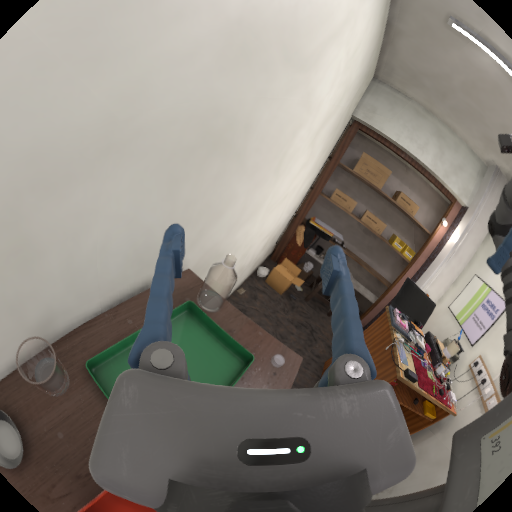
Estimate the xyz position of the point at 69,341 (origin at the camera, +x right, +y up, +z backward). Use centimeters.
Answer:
(-35.0, -16.1, -23.9)

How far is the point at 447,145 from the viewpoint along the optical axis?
118.8 centimetres

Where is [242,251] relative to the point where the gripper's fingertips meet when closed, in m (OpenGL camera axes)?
(-0.079, 0.020, -1.005)

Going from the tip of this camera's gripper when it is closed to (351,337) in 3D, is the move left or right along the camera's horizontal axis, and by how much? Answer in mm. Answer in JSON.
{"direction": "right", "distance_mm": 48}

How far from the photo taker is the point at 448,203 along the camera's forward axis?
169.2 centimetres

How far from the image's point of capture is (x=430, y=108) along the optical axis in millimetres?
1096

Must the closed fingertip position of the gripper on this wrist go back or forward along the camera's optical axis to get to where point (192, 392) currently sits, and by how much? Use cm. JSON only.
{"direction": "back", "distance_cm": 13.1}

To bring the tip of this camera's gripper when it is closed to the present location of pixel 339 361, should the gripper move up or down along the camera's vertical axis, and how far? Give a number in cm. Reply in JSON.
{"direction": "down", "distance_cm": 5.0}

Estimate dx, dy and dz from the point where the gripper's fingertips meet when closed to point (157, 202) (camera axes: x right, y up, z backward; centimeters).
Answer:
(-17.8, 9.1, -15.0)

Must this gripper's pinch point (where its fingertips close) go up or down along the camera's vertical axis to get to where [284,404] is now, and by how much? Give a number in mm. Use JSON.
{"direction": "down", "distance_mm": 48}

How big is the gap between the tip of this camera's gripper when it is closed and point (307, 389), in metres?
0.133

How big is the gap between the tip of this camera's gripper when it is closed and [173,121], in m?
0.236

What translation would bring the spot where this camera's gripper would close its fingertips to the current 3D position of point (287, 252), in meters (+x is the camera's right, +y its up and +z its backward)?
(0.383, 0.037, -2.263)

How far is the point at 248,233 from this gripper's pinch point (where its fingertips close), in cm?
87.9

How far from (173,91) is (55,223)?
0.230 metres

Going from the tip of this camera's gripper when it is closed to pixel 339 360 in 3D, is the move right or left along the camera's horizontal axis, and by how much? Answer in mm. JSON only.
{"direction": "right", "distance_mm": 35}

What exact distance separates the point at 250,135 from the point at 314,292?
1953 millimetres

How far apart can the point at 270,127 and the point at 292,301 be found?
6.034ft

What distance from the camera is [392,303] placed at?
1181 mm

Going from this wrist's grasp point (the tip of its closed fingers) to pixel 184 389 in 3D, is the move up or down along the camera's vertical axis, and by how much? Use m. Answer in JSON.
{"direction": "down", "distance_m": 0.044}
